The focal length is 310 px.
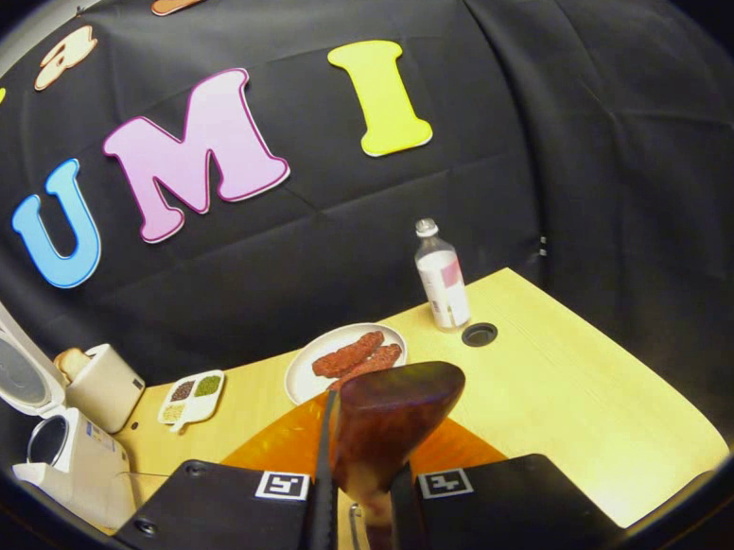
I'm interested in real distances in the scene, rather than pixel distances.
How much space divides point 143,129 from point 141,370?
2.246 ft

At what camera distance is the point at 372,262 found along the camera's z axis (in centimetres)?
65.1

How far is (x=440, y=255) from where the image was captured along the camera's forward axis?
41.0cm

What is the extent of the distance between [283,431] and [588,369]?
357mm

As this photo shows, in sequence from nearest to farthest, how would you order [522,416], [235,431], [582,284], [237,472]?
[237,472] < [522,416] < [235,431] < [582,284]

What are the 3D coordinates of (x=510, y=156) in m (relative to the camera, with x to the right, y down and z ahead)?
(0.357, -0.327, 0.636)

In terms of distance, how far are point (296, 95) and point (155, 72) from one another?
1.142ft

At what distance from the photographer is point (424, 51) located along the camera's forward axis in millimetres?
503

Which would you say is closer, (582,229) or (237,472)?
(237,472)

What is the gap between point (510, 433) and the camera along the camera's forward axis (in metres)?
0.26

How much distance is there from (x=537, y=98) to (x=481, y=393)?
0.74 meters

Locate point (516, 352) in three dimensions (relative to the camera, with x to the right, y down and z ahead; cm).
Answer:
(20.5, 12.2, 36.9)

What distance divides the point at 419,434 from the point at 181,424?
1.854 feet

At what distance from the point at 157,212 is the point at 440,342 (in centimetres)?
61.4

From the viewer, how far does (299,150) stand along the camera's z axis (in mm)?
536

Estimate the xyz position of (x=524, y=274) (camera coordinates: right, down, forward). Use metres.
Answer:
(0.441, 0.003, 0.769)

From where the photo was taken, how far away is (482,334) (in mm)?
432

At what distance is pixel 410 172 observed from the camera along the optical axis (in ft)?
1.97

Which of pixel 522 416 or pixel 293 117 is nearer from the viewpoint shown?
pixel 522 416

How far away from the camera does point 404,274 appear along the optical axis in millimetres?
679

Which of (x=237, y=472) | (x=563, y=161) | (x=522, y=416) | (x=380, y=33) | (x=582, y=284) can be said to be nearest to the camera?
(x=237, y=472)

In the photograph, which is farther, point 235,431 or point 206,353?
point 206,353

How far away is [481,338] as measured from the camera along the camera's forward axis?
0.42 metres
